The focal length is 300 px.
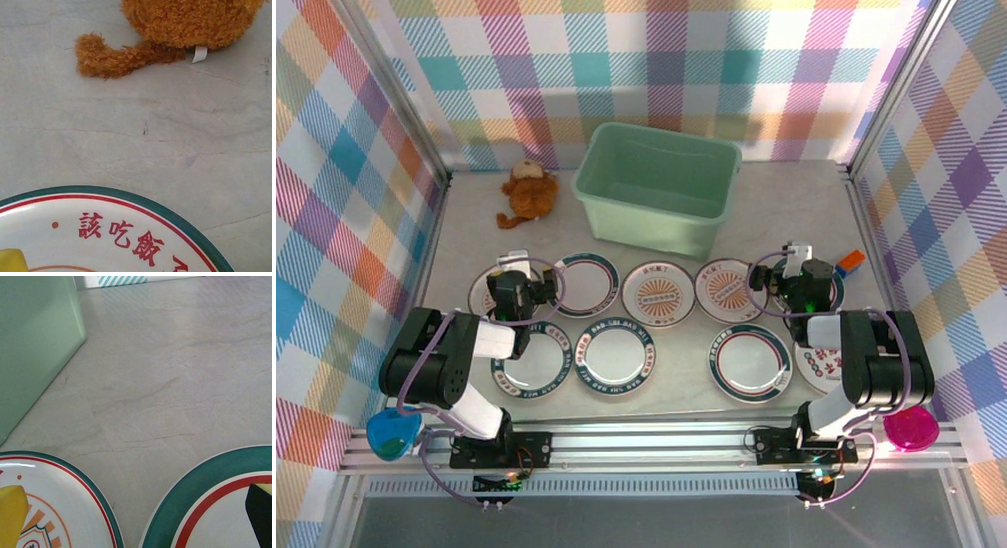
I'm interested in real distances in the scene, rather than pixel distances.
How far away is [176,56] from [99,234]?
16.7 cm

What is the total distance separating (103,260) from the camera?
0.152 meters

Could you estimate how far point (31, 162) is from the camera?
206 millimetres

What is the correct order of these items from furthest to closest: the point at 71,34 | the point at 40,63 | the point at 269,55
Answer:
the point at 71,34 → the point at 40,63 → the point at 269,55

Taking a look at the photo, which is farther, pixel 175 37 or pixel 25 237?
pixel 175 37

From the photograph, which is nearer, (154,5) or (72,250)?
(72,250)

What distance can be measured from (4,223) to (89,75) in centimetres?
14.0

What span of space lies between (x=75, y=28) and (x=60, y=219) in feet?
0.734

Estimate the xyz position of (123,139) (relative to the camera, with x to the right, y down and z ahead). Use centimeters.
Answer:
(-0.8, 0.3, 20.9)

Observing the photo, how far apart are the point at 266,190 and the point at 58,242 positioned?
0.118 metres

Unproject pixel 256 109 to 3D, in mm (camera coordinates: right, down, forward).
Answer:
(87, -19, 211)

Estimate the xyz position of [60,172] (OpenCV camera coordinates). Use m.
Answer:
(-0.047, 0.023, 0.196)

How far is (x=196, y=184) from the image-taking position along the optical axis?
6.90 inches

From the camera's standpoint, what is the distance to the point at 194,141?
199 millimetres

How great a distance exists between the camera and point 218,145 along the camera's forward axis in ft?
0.634

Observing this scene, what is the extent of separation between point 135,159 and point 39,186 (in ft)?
0.199

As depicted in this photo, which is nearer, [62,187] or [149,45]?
[62,187]

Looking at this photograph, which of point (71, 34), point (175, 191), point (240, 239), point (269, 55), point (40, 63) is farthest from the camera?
point (71, 34)

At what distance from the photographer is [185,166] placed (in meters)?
0.186

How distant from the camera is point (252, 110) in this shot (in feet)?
0.692

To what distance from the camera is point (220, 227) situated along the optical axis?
0.155 m

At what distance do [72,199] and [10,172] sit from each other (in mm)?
63

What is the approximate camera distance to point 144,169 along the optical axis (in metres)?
0.189
